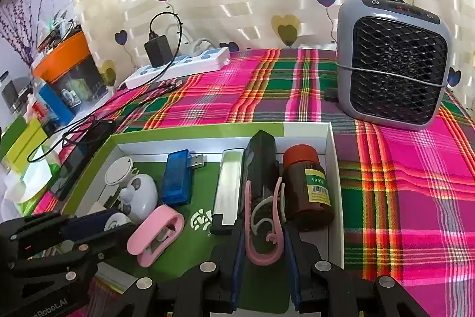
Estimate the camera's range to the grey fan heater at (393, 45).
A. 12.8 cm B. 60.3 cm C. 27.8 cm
A.
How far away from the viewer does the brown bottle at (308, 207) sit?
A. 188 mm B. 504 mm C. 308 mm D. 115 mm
D.
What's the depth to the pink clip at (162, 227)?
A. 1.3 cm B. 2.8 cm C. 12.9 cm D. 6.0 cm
C.
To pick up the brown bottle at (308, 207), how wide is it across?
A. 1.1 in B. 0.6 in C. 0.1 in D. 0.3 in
A.
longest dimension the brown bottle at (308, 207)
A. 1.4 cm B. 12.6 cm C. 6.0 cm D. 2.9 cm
C.
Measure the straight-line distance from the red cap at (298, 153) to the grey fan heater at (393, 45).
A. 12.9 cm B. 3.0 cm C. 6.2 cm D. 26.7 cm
A.
